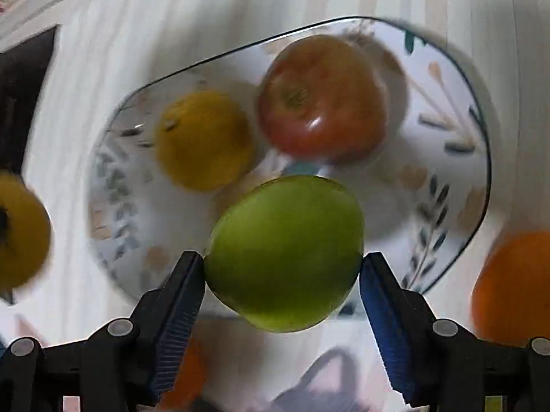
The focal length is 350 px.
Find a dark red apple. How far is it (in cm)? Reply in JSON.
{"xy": [322, 108], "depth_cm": 14.4}
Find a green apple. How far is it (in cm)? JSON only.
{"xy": [284, 251], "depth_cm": 10.6}
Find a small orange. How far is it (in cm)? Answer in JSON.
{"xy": [190, 379], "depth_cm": 19.3}
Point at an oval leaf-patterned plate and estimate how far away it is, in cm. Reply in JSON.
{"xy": [420, 192], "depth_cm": 17.0}
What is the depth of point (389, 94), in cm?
18.4
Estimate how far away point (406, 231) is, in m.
0.169
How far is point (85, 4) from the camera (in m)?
0.370
